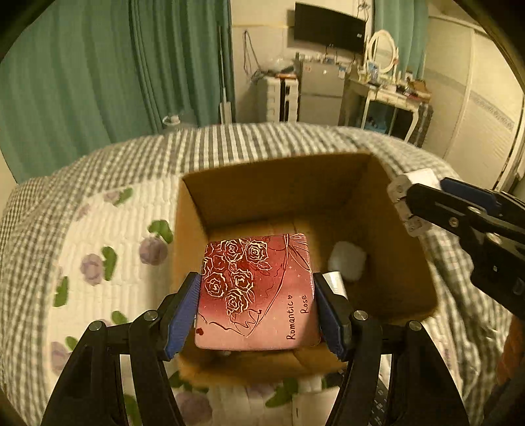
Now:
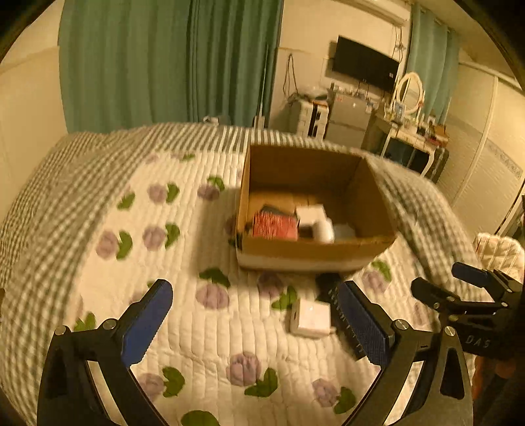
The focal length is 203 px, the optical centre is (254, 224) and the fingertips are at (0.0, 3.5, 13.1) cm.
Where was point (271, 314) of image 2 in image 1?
[266, 412]
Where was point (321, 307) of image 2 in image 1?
[331, 396]
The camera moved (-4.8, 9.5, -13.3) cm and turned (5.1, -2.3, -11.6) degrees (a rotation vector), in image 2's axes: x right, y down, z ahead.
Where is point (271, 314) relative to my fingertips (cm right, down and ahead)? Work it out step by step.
Match in image 1: (266, 412)
Lens distortion: too large to triangulate
Depth ≈ 26.1 cm
Right of the camera ≈ 2.3 cm
Down from the camera ≈ 12.6 cm
Offset = (right, down, depth) − fingertips = (2.3, 12.6, 26.1) − (0.0, 3.5, 13.1) = (2.3, 9.1, 13.0) cm
Is that point where the fingertips would close? no
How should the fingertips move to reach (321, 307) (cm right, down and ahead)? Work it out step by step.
Match in image 1: (331, 396)
Lens distortion: too large to triangulate
Depth ≈ 26.1 cm
Right of the camera ≈ 9.5 cm
Down from the camera ≈ 12.0 cm
Offset = (right, down, depth) − fingertips = (9.5, 12.0, 26.1) − (0.0, 3.5, 13.1) = (9.5, 8.5, 13.0) cm
Is that point where the fingertips would close? no
